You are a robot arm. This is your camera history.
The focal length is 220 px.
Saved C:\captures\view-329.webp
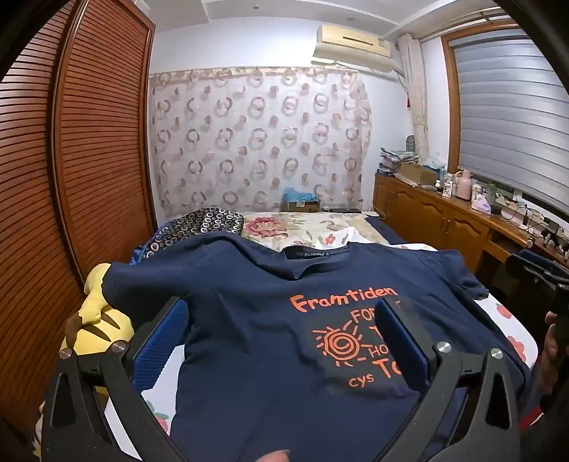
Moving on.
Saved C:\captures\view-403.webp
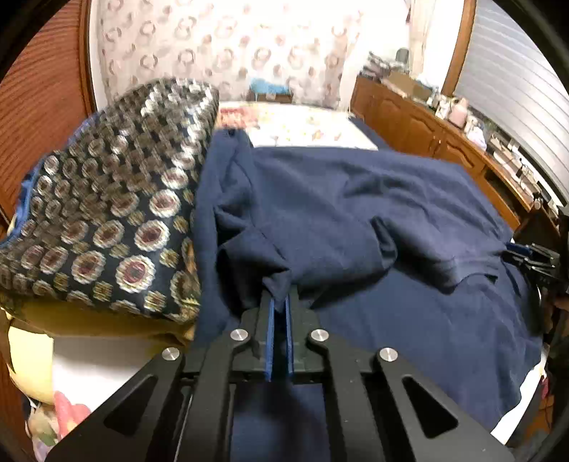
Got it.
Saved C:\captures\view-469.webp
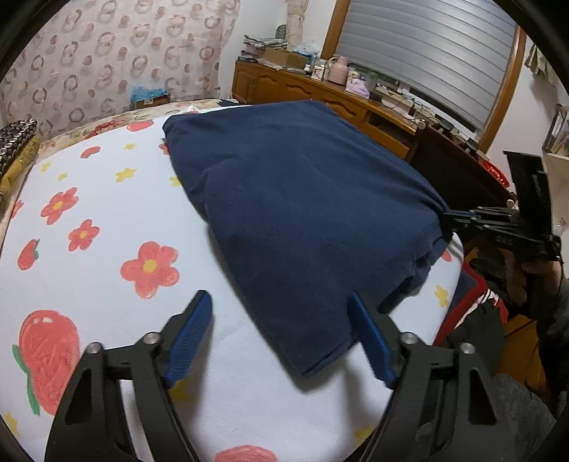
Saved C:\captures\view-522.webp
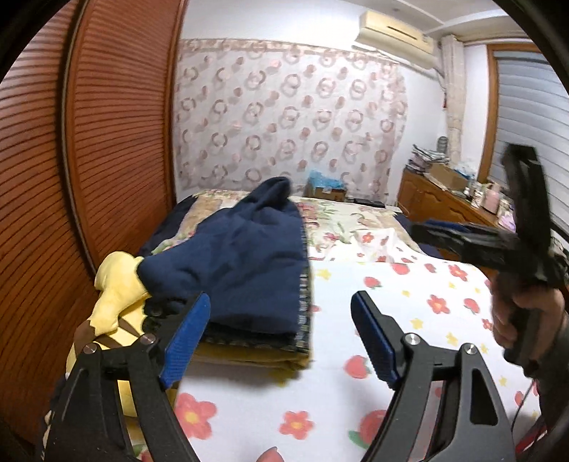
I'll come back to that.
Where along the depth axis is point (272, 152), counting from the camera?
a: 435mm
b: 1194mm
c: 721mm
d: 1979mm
d: 1979mm
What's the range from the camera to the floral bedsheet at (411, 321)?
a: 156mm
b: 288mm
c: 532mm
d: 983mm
b: 288mm
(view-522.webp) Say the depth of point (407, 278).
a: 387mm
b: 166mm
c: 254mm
a: 387mm
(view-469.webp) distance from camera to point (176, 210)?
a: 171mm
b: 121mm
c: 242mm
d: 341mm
a: 171mm
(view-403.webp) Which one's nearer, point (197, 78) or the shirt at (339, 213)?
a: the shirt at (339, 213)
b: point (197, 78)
a: the shirt at (339, 213)
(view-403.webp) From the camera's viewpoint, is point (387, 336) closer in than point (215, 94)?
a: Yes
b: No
a: Yes
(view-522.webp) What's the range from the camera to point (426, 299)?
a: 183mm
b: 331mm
b: 331mm
